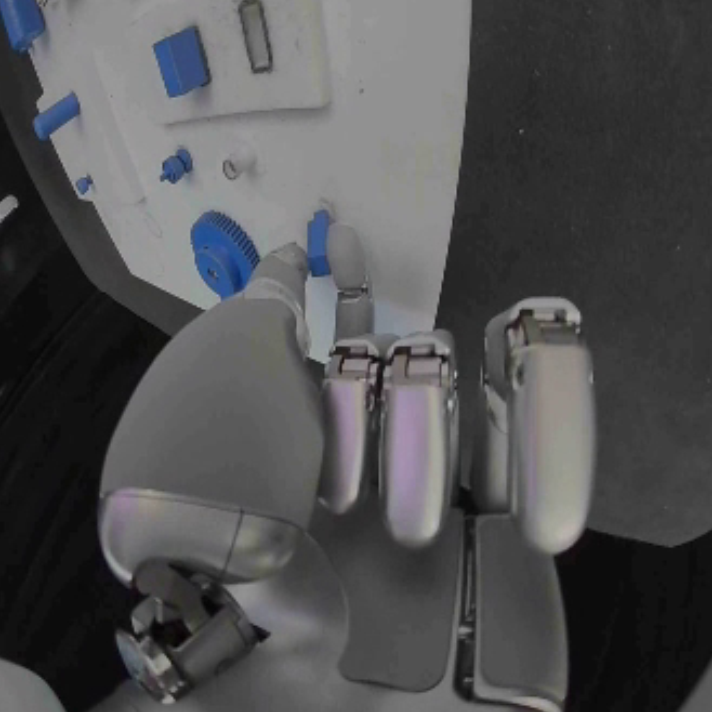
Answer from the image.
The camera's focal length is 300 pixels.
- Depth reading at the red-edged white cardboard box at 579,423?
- not in the image
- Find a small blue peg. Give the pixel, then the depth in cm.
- 321,239, 12.5 cm
